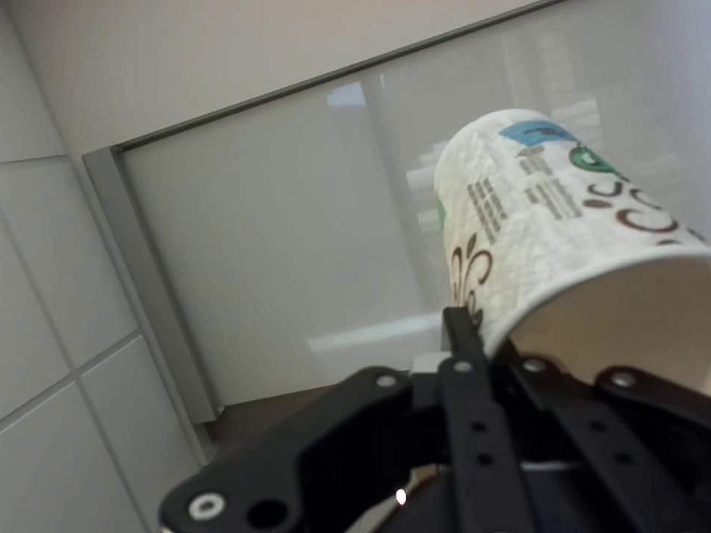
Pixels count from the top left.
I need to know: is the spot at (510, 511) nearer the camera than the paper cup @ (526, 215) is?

yes

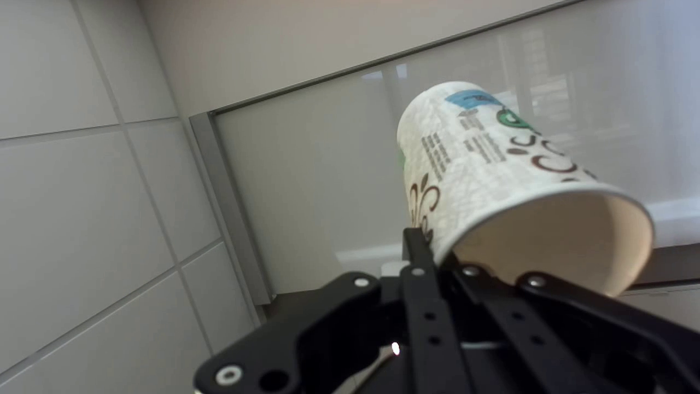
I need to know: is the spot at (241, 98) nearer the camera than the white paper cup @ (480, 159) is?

no

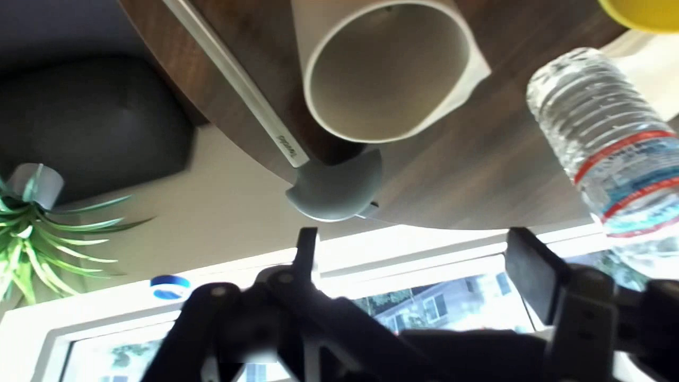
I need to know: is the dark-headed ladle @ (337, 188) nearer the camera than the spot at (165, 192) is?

yes

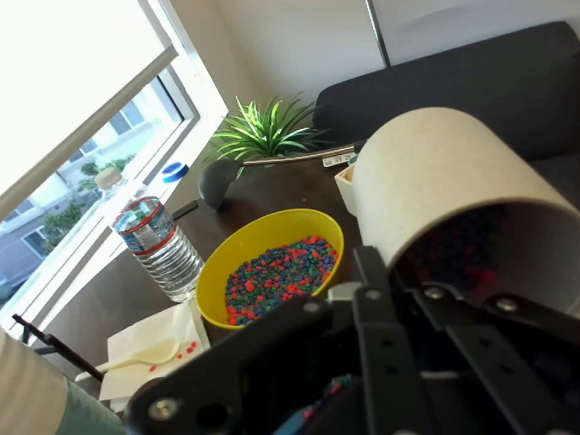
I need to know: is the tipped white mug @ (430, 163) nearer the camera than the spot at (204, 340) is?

yes

